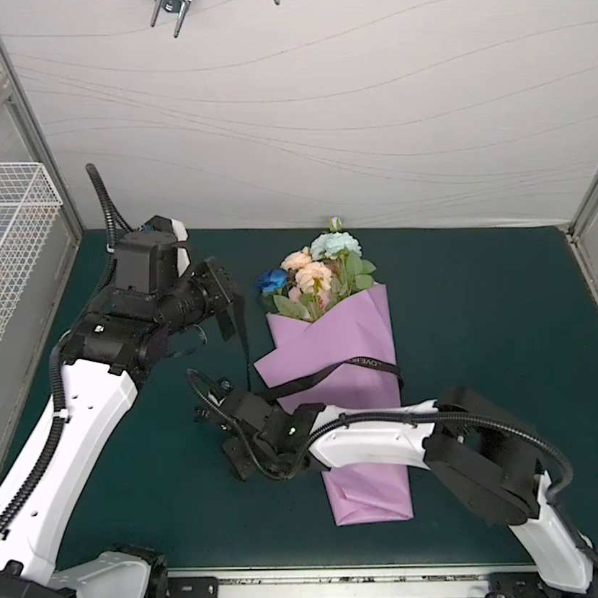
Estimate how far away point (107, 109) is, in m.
1.028
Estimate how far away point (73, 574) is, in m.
0.535
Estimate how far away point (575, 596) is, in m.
0.642
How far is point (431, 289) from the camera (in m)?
1.128
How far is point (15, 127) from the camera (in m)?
1.017
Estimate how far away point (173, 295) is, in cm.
62.2
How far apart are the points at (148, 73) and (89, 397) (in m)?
0.695
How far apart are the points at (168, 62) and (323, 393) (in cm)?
65.9
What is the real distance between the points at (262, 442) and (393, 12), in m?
0.723
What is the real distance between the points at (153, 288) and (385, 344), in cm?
55.8
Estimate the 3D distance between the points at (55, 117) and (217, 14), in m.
0.400
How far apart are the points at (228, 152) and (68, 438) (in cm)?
76.1
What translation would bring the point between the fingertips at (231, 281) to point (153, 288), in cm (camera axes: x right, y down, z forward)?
-5.3, 0.6, -20.7
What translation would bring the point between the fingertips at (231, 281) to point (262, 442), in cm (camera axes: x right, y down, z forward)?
5.2, 21.4, -7.0
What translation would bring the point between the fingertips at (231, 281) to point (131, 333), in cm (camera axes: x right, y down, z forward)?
-6.1, 5.0, -25.6
